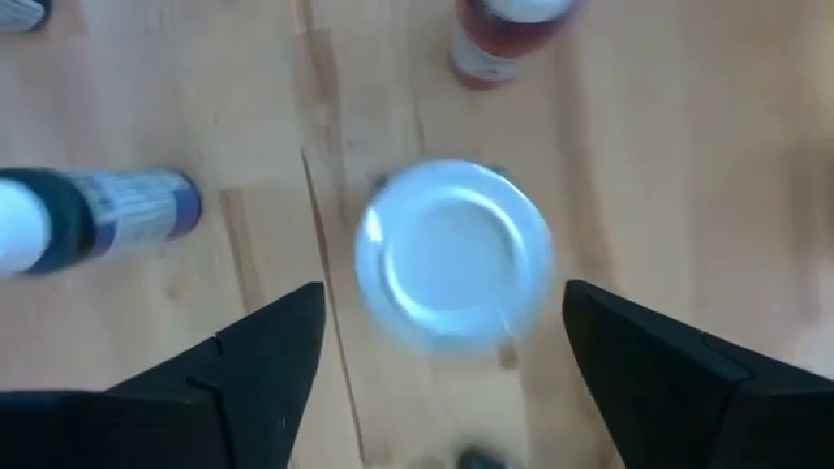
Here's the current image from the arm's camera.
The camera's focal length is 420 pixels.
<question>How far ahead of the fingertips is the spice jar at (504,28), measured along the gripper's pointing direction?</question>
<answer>3.4 centimetres</answer>
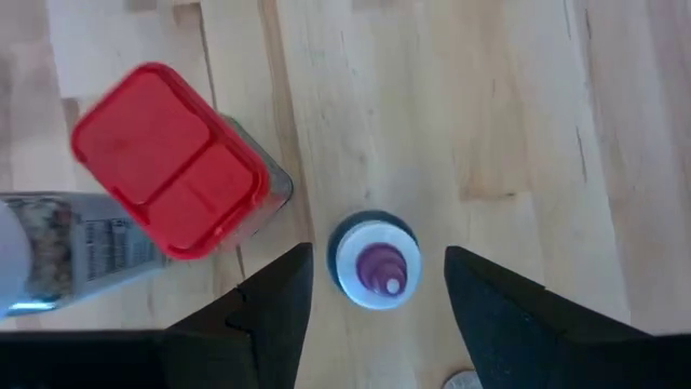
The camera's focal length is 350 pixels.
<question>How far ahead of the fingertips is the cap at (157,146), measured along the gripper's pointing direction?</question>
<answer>2.4 centimetres</answer>
